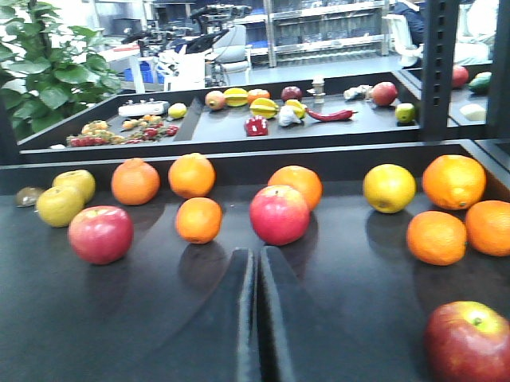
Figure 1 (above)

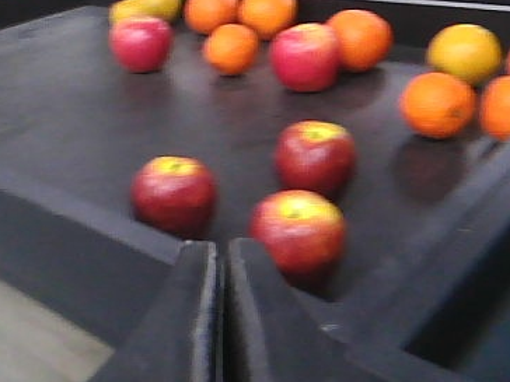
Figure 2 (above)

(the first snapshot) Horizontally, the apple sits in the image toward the left.
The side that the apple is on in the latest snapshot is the left.
